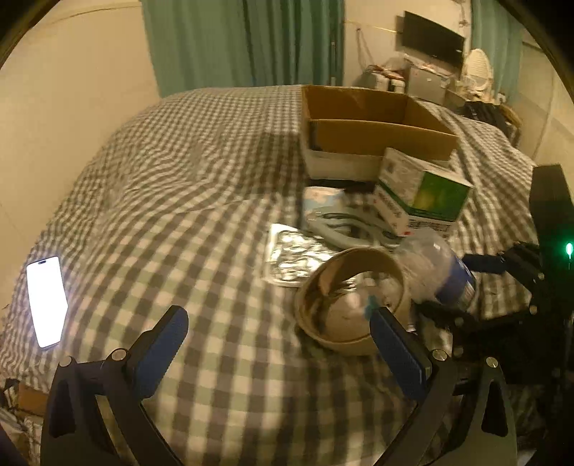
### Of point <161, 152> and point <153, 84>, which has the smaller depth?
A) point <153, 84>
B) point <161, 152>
B

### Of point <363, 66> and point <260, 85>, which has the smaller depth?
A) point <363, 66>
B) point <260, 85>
A

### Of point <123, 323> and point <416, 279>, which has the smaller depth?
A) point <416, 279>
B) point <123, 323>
B

